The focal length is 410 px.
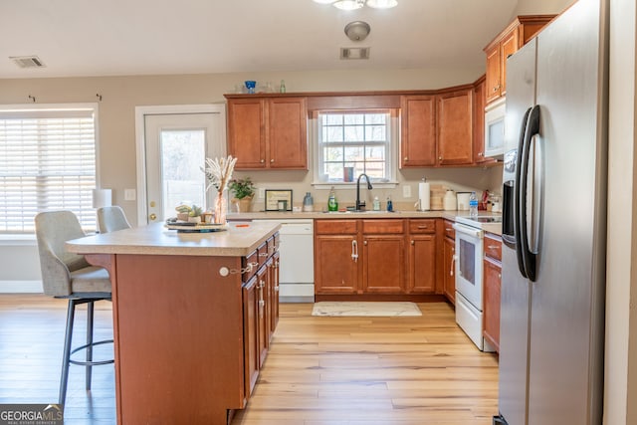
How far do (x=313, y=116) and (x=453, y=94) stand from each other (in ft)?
4.88

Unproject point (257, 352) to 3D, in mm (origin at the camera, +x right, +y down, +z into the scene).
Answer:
(-329, 754, 2195)

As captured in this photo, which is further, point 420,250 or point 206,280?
point 420,250

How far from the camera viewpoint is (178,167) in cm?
460

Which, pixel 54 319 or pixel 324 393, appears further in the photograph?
pixel 54 319

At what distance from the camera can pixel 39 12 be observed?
366 cm

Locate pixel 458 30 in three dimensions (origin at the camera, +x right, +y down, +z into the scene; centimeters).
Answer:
(133, -173, 388)

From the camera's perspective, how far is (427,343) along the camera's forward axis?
3000 millimetres

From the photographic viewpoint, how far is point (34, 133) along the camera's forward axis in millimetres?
4617

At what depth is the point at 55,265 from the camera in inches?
79.0

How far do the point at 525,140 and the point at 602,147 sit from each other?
334 millimetres

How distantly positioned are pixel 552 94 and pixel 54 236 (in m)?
2.33

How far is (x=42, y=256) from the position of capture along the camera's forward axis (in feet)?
6.57

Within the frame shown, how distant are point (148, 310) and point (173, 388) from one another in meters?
0.38

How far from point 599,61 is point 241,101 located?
3.60 meters

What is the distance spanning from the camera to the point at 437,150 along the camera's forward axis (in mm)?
4223

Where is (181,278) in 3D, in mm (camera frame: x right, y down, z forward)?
(-618, 297, 1847)

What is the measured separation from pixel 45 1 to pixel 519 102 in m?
3.96

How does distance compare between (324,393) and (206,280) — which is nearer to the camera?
(206,280)

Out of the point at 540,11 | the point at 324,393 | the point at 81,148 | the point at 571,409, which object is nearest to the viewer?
the point at 571,409

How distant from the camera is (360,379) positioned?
244 cm

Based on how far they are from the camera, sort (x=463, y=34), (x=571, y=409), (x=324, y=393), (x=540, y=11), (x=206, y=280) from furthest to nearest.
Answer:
(x=463, y=34), (x=540, y=11), (x=324, y=393), (x=206, y=280), (x=571, y=409)

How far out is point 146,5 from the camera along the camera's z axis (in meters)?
3.58
